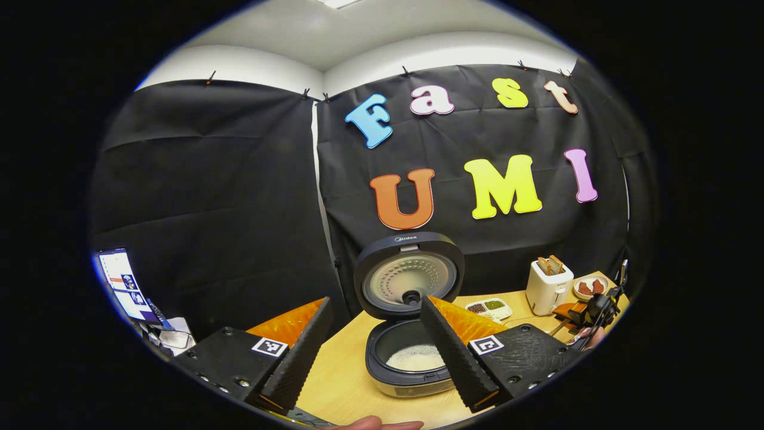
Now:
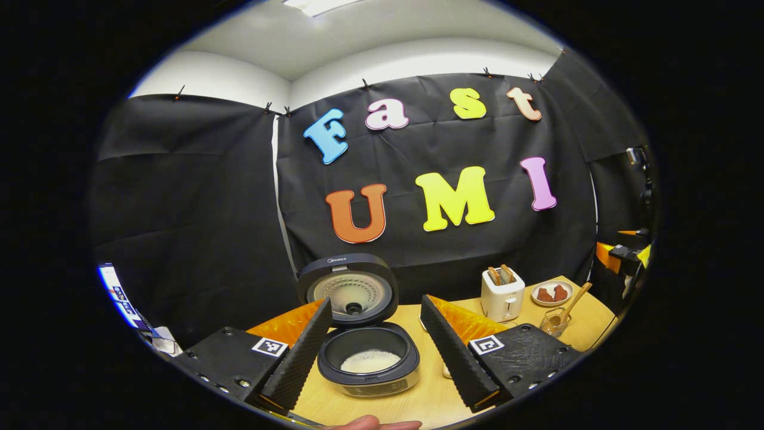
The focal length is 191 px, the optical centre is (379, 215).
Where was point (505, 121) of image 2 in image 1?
[547, 112]
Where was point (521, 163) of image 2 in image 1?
[565, 154]
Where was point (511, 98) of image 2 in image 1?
[549, 91]
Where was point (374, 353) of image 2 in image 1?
[427, 349]
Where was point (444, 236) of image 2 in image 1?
[493, 224]
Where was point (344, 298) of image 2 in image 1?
[402, 286]
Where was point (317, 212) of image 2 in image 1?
[361, 197]
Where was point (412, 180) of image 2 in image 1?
[460, 165]
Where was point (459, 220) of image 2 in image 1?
[508, 208]
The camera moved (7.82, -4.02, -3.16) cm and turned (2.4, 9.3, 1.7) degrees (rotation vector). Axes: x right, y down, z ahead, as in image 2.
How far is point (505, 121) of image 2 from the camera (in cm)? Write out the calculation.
In image 1: (547, 112)
Lens distortion: too large to triangulate
Estimated depth: about 69.6 cm
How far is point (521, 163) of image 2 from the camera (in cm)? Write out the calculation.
In image 1: (565, 154)
Lens distortion: too large to triangulate
Estimated depth: about 69.1 cm
